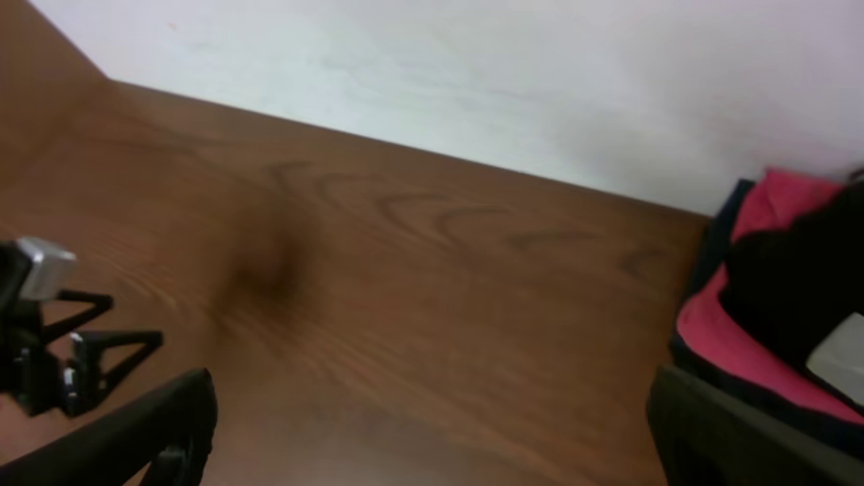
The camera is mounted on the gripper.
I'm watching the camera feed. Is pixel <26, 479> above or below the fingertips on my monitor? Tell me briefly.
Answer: Pixel <26, 479> appears below the fingertips in the shot.
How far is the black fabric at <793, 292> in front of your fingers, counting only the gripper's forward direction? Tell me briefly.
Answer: About 8.6 inches along the axis.
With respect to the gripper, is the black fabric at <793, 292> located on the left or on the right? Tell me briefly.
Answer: From what I can see, right.
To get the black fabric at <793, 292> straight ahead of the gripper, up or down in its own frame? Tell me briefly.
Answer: The gripper should go down.
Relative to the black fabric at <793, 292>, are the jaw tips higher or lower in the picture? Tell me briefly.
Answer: The jaw tips are lower in the picture.
